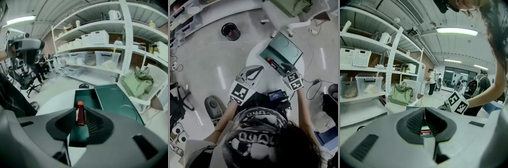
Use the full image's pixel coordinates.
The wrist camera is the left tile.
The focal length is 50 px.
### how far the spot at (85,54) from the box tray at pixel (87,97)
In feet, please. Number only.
3.1

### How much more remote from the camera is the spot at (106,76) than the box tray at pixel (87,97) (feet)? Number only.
4.0

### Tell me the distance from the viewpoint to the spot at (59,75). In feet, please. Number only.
7.1

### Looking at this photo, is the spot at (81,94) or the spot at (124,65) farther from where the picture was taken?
spot at (124,65)

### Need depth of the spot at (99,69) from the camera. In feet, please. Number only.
5.2

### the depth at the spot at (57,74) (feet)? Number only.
7.5

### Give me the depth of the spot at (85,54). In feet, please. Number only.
3.1

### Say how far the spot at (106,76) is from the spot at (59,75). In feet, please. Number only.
6.6

